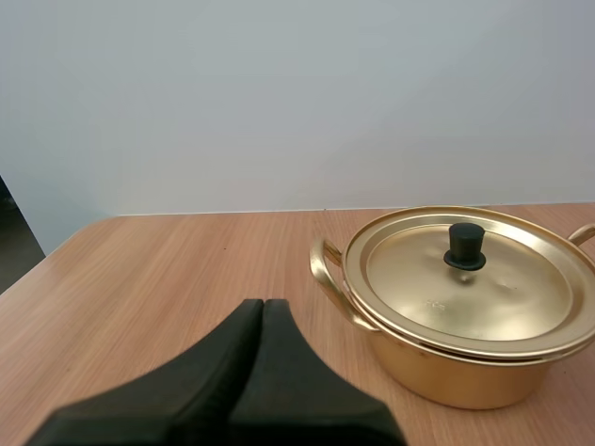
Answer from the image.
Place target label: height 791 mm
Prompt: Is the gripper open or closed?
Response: The gripper looks closed, with its dark fingers together.

Prompt: Give me the depth of the spot at pixel (149,278). Tell me briefly.
Response: The spot at pixel (149,278) sits about 392 mm away.

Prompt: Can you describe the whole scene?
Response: A shiny golden pot with two side handles and a matching lid stands on the right of a wood-grain tabletop. A plain pale wall or panel rises behind the table. The dark, blurry gripper reaches in from the bottom edge.

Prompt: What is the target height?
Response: 791 mm

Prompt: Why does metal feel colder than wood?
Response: Metal conducts heat away from your skin faster than wood does.

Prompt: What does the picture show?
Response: A gold-coloured pot with a black-knobbed lid sits on a wooden surface, with a dark gripper in front.

Prompt: depth of the spot at pixel (29,204)
Tell me briefly.
Response: Its depth is about 526 mm.

Prompt: Out of the spot at pixel (264,94) and the pot at (450,359), which one is the farther away? Tell me briefly.
Response: The farther one is the spot at pixel (264,94).

